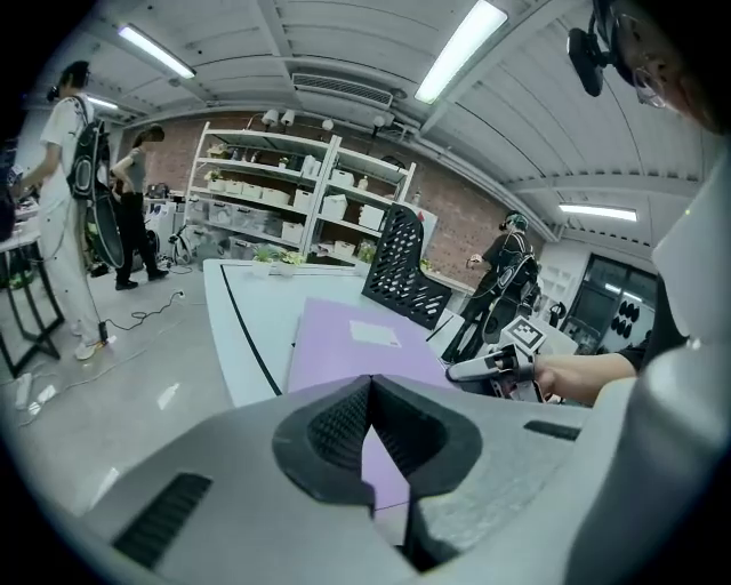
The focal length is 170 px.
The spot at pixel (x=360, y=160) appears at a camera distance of 1.895m.
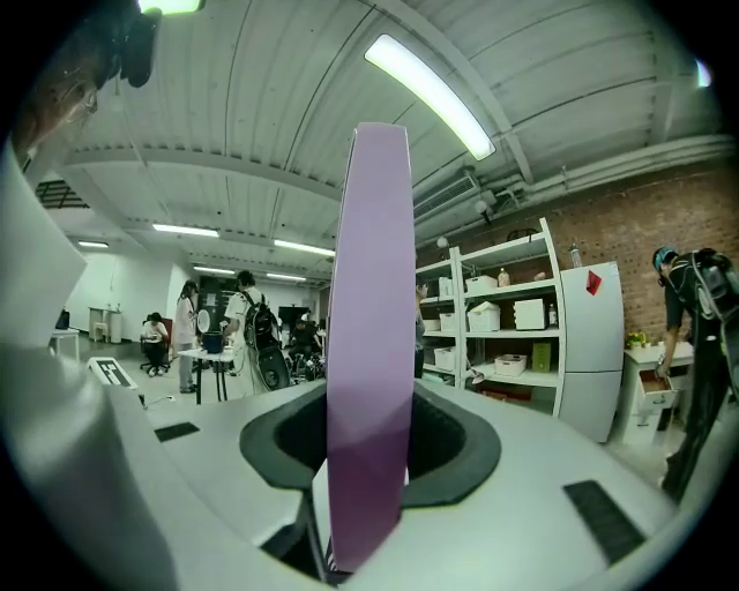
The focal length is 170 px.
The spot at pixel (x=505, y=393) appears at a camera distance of 1.593m.
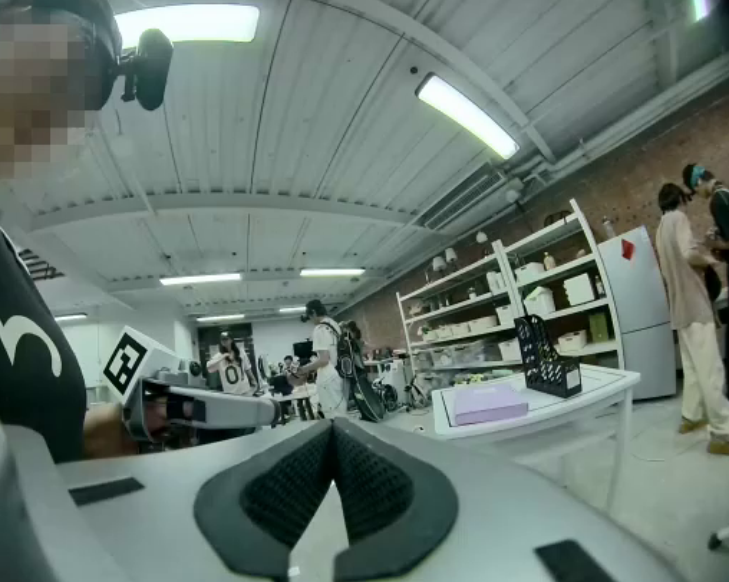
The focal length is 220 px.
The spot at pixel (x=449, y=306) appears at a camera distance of 3.145m.
